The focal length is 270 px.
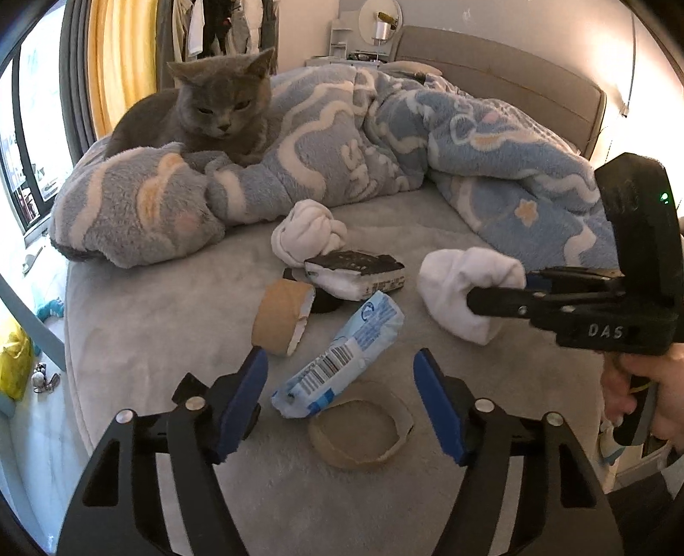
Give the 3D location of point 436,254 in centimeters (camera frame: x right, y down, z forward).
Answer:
(7.0, -1.7, 18.9)

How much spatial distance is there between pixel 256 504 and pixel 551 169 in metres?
0.383

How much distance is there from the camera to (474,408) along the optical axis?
6.9cm

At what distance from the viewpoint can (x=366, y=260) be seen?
0.195m

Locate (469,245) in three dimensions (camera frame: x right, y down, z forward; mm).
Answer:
(151, -39, 286)

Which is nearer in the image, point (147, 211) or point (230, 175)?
point (147, 211)

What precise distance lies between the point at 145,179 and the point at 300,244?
0.145 metres

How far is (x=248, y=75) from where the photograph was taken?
0.202 m

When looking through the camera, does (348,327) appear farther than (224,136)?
No

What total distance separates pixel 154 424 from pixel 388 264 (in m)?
0.187

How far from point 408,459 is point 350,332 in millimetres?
80

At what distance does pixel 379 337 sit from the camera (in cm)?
12.0

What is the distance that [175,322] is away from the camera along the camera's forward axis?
167 mm

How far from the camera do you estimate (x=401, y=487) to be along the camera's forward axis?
10.3 cm

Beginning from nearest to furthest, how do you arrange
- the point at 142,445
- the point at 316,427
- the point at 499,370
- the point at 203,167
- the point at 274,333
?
the point at 142,445 → the point at 316,427 → the point at 274,333 → the point at 499,370 → the point at 203,167

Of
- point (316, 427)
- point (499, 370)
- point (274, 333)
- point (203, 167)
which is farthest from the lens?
point (203, 167)

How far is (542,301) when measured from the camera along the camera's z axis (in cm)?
11.4

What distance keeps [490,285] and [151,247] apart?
0.844ft

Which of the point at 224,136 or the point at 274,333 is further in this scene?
the point at 224,136

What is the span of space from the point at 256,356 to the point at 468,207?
325mm

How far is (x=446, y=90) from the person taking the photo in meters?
1.175

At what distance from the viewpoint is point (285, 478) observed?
4.07 inches

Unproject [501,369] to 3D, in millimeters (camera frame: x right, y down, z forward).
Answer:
(119, 67, 164)
